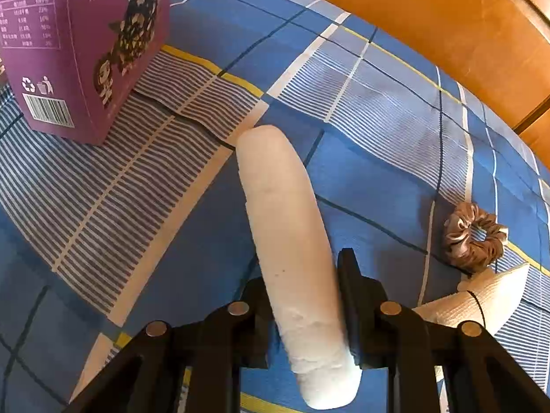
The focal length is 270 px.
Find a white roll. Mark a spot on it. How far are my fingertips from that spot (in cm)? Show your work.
Where the fingertips would meet: at (313, 259), depth ≈ 12.9 cm
White roll: at (294, 251), depth ≈ 8.5 cm
Ahead = object depth − fingertip depth = 8.5 − 12.9 = -4.4 cm
Right of the fingertips ≈ -0.7 cm
Down from the fingertips ≈ -1.5 cm
Distance = √(ahead² + right² + down²) = √((-4.4)² + (-0.7)² + (-1.5)²) = 4.7 cm
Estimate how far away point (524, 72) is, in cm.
27.9
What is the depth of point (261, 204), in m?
0.091
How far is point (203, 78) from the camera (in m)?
0.157
